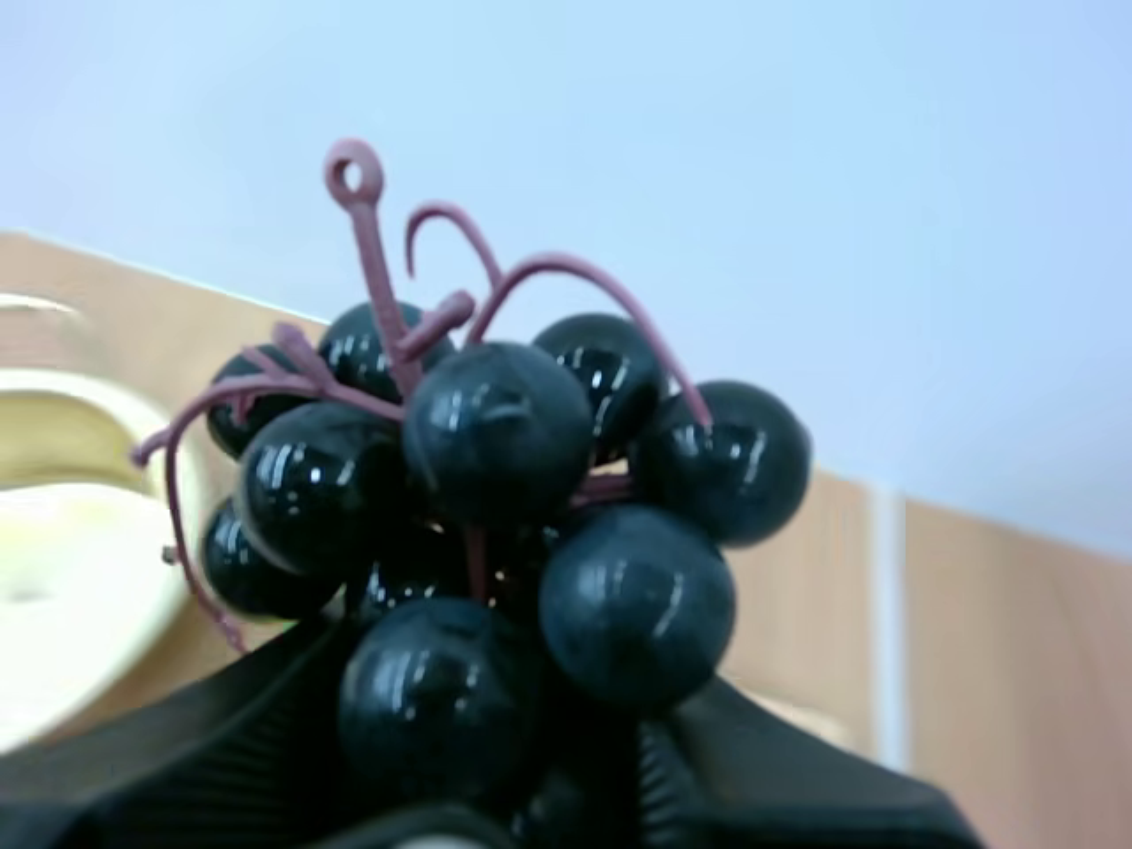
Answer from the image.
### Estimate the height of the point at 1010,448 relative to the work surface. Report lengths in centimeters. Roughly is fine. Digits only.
9

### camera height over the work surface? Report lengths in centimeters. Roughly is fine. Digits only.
35

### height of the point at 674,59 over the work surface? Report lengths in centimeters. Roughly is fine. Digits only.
23

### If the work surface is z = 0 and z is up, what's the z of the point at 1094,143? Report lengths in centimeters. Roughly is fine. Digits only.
24

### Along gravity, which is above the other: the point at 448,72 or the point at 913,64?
point at 913,64

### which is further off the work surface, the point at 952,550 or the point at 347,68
point at 347,68

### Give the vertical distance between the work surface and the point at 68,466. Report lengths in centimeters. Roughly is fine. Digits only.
6

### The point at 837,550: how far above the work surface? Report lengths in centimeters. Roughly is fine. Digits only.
0

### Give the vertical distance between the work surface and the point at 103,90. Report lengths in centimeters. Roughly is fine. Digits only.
13

